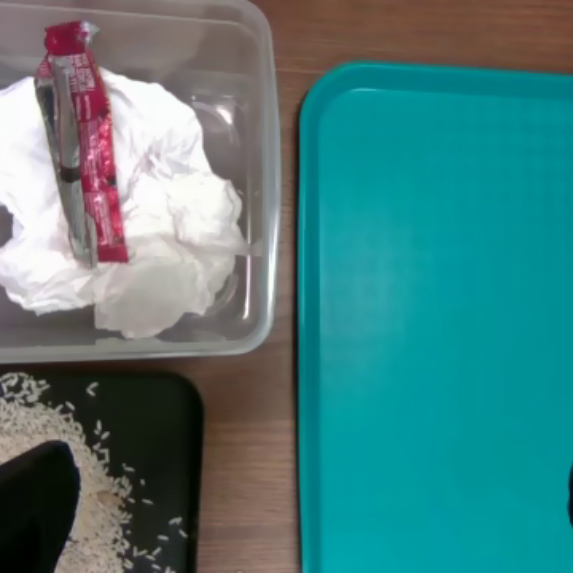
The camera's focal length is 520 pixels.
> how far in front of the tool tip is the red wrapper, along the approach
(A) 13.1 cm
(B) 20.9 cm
B
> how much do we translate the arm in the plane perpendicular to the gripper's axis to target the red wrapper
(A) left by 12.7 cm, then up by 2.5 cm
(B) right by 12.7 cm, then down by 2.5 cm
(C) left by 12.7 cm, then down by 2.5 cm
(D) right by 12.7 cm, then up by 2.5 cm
A
